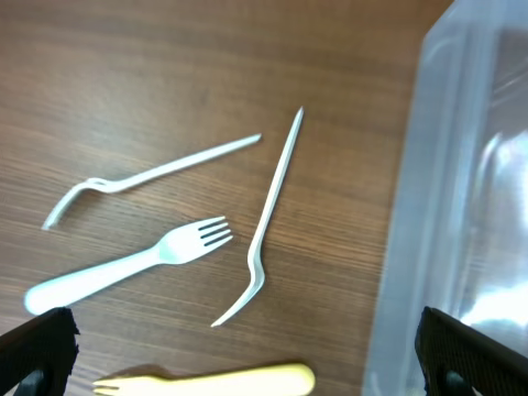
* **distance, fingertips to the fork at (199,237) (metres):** 0.17
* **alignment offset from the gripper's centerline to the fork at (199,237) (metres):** left 0.04, then down 0.07
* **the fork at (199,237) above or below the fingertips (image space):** above
